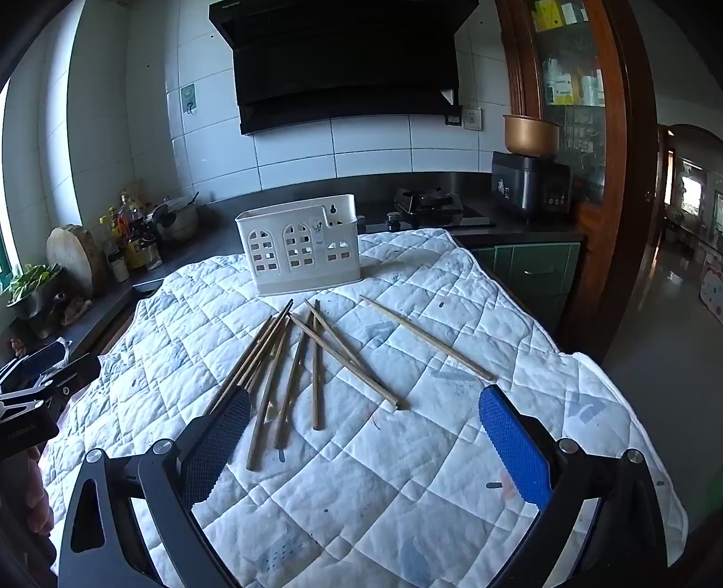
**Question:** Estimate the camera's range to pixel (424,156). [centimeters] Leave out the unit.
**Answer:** 111.2

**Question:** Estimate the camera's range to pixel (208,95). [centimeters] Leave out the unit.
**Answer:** 86.0

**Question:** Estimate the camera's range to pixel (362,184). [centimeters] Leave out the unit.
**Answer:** 113.1

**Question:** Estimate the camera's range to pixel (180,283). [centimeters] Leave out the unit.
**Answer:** 57.5

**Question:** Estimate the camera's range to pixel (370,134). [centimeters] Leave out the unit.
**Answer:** 104.9

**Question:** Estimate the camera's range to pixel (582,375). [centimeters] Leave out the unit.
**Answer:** 23.3

